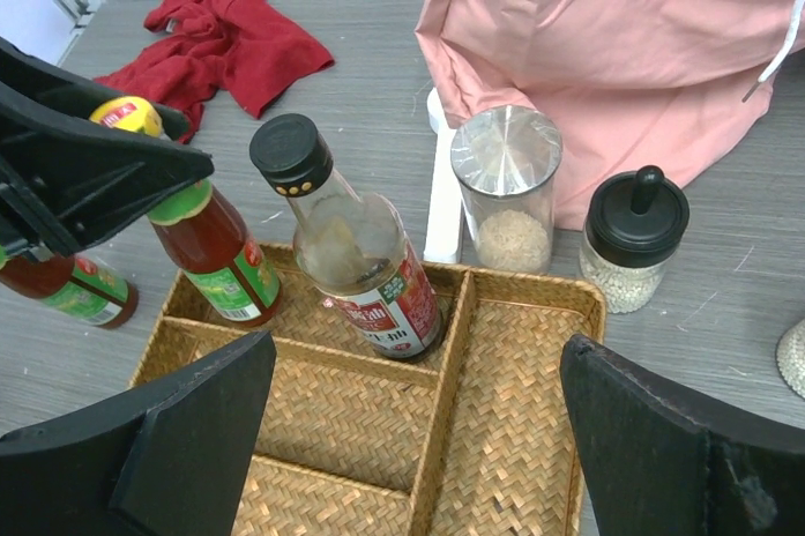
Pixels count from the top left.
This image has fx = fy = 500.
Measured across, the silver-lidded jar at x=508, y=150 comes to 57 mm.
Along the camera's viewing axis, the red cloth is 610 mm out.
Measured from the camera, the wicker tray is 407 mm away.
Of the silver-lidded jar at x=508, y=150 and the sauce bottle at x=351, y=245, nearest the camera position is the sauce bottle.
